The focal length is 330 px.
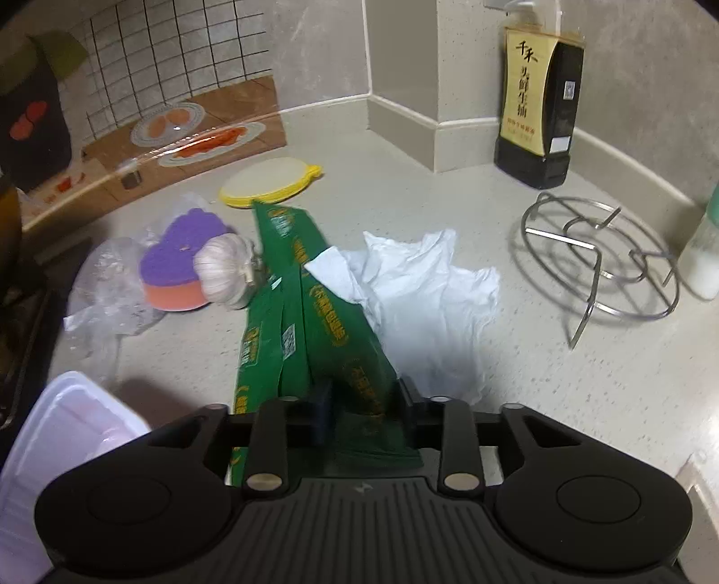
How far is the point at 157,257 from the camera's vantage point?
0.23 metres

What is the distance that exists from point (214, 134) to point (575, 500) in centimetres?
52.1

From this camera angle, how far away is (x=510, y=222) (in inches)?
11.19

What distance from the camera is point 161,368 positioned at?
20.2 centimetres

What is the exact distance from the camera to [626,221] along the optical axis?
10.99 inches

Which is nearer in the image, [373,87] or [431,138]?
[431,138]

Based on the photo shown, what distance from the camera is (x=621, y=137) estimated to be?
0.889 ft

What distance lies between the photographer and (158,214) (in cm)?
35.8

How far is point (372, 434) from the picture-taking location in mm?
122

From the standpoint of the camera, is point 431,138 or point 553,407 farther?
point 431,138

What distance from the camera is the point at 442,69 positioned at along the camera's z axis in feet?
0.94

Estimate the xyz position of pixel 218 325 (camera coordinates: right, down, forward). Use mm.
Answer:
(-104, 15, 225)

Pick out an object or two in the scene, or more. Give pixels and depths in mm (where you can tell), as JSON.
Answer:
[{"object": "purple-orange sponge", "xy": [179, 269], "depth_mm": 219}, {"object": "clear plastic bag", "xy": [103, 287]}, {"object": "soy sauce bottle", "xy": [539, 112], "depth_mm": 265}, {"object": "green snack wrapper", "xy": [310, 314], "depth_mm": 185}, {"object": "yellow lid", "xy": [269, 182], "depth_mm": 345}, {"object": "crumpled white tissue", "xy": [422, 287], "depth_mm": 221}]

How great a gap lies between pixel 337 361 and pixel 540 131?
1.025ft

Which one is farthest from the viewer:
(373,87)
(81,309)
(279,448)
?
(373,87)

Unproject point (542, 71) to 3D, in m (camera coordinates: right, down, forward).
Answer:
(0.175, -0.228, 0.232)

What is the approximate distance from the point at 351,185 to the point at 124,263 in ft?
0.80

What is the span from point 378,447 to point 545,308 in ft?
0.53
